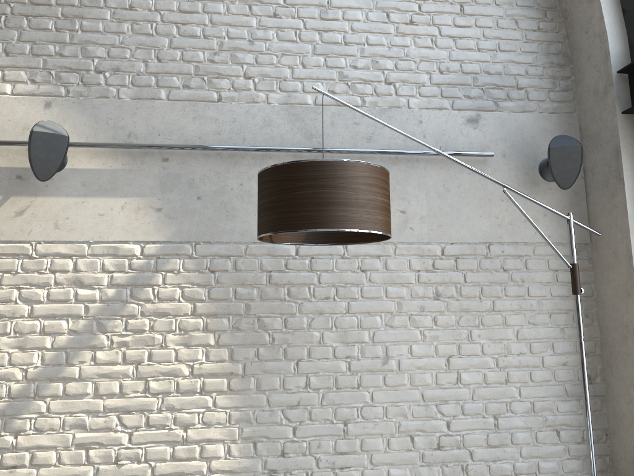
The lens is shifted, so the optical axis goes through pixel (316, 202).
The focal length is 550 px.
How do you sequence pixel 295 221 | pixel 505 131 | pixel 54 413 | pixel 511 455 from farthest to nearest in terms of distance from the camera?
pixel 505 131, pixel 511 455, pixel 54 413, pixel 295 221

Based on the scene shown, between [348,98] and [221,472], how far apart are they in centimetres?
210

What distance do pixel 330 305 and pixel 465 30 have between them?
1.84m

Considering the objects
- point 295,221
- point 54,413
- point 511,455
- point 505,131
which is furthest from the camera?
point 505,131

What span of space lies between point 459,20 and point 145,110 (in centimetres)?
193

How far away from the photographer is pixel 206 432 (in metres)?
2.76

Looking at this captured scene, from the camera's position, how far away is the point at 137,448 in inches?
107

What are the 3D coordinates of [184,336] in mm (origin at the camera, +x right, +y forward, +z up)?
(-684, 2835, -695)

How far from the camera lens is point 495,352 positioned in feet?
9.87

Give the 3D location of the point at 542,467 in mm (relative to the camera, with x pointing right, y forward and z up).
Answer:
(1204, 2931, -1418)

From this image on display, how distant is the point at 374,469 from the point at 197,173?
5.95ft

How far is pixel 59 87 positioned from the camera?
2976mm

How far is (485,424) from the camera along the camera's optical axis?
2.94m

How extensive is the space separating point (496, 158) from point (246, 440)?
208 centimetres

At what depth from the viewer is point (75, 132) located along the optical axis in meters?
2.94

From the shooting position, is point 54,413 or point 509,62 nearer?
point 54,413

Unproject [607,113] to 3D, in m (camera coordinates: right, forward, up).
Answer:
(1.62, 3.06, 0.50)

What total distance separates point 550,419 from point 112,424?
2.30 m

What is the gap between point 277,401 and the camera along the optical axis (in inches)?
111

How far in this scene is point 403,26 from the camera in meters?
3.29

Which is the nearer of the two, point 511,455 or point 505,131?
point 511,455

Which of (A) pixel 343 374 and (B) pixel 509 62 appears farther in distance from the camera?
(B) pixel 509 62

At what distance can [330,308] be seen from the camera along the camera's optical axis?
294 centimetres
